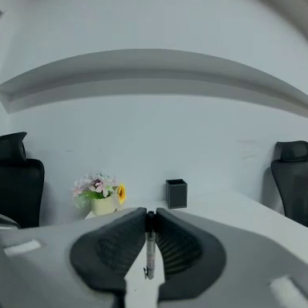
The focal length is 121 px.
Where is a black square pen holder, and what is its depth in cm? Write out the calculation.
Position in the image: (175, 194)
Endpoints: (165, 194), (187, 194)
Apparent size = 187 − 165 = 22 px
Physical size ≈ 9.9 cm
Distance from the camera = focal length × physical size ÷ apparent size = 121 × 9.9 ÷ 22 = 54.5 cm
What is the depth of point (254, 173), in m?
0.668
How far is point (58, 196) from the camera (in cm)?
57.8
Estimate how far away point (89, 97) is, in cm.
58.5
